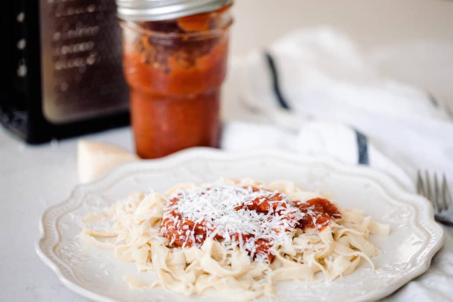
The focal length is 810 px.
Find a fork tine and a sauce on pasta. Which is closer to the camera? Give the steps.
Fork tine: pixel (430, 192), depth ≈ 57.5 cm
Sauce on pasta: pixel (240, 217), depth ≈ 49.0 cm
Depths: 49.0 < 57.5
Answer: sauce on pasta
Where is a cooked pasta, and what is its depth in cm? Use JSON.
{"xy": [236, 237], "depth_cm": 48.0}
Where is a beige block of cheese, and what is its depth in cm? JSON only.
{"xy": [99, 158], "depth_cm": 61.2}
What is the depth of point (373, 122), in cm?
67.2
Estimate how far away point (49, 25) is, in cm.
63.6
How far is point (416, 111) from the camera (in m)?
0.663
